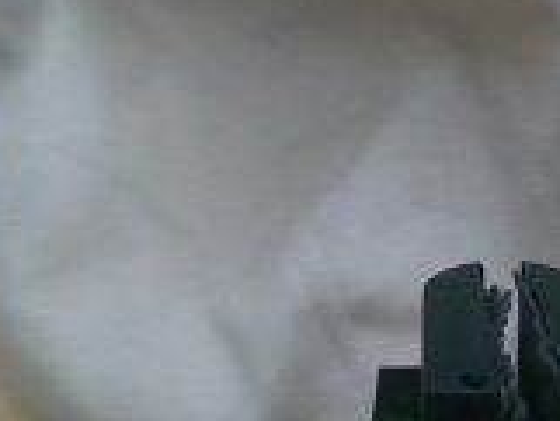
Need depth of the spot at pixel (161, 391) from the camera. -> roughly 15.8 cm
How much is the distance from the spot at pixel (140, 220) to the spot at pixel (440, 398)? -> roughly 11.9 cm
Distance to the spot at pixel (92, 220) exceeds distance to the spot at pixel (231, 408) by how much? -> roughly 3.2 cm
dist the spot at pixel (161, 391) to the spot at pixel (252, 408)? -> roughly 2.1 cm
